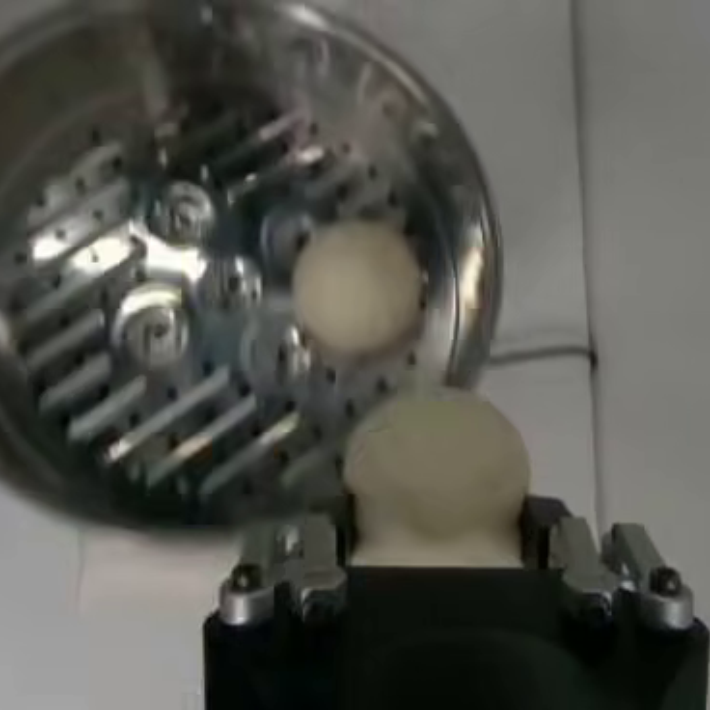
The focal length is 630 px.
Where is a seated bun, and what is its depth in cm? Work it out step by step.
Location: (354, 290)
Edge pixels: (348, 221), (367, 353)
Span in the image = √((367 − 348)² + (353 − 221)²) = 133 px
Actual span ≈ 7.8 cm
Distance = focal length × actual span / span in the image = 630 × 7.8 / 133 = 36.9 cm
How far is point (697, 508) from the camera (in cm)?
56.7
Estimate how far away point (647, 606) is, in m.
0.145
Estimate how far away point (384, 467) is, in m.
0.224
